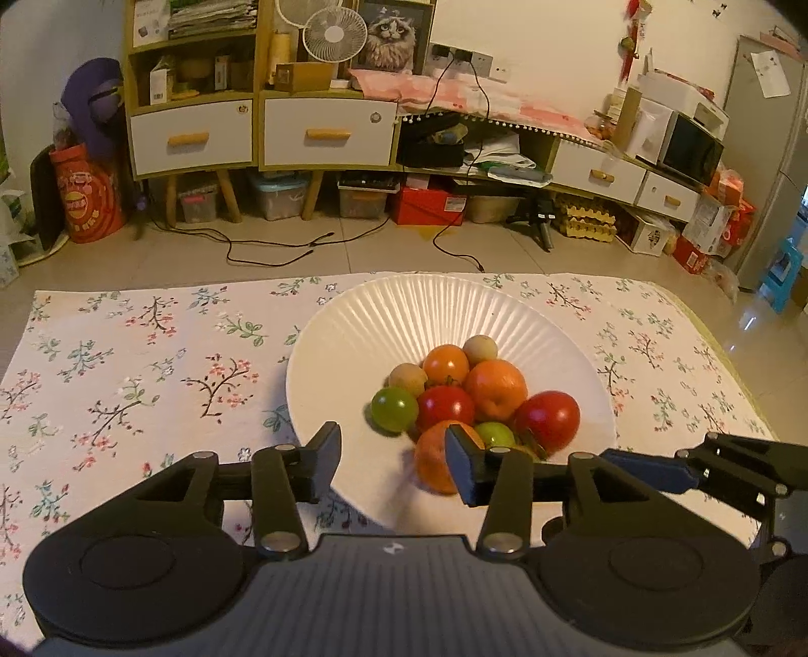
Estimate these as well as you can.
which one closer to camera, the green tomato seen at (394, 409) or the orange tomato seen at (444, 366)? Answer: The green tomato is the nearer one.
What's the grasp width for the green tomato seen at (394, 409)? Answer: Maybe 3 cm.
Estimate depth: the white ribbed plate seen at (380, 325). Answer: 26 cm or so.
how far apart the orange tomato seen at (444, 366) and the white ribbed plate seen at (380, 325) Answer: Roughly 6 cm in a straight line.
